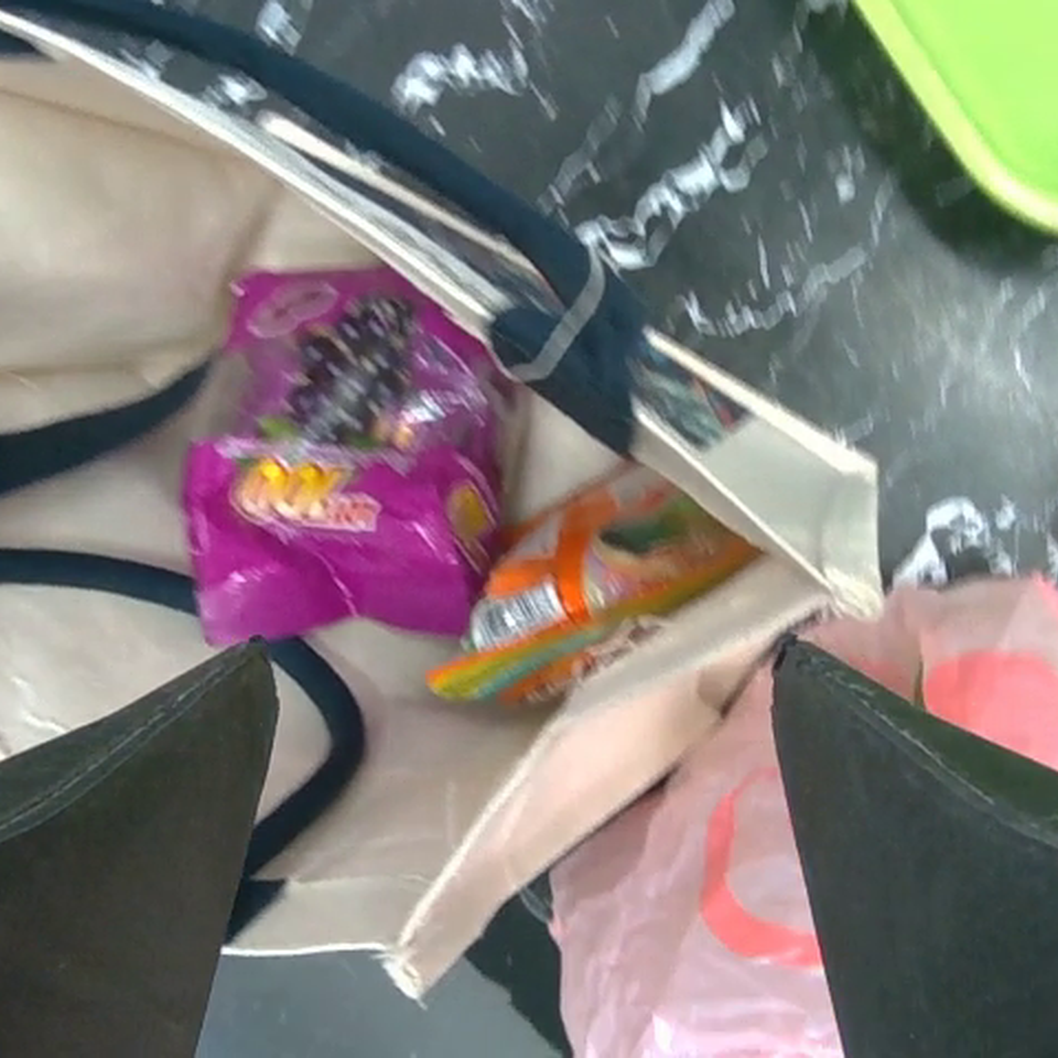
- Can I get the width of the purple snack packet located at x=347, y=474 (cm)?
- About 12.4 centimetres.
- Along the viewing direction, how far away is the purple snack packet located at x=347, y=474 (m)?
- Close to 0.389 metres.
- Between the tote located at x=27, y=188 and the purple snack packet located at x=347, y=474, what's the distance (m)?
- I get 0.150 metres.
